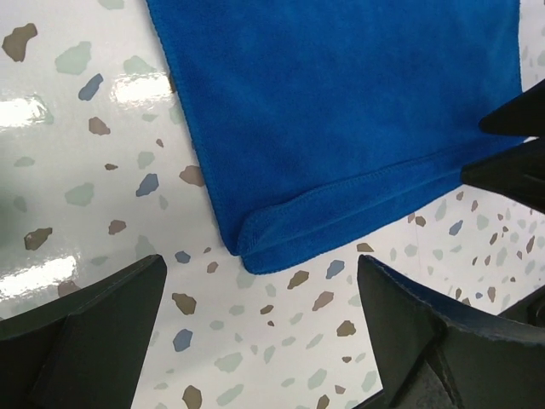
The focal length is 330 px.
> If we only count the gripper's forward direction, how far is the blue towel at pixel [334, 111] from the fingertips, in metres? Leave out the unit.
0.118
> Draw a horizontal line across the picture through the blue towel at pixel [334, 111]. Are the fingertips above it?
no
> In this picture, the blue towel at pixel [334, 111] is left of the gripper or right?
right
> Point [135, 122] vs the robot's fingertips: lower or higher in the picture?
higher
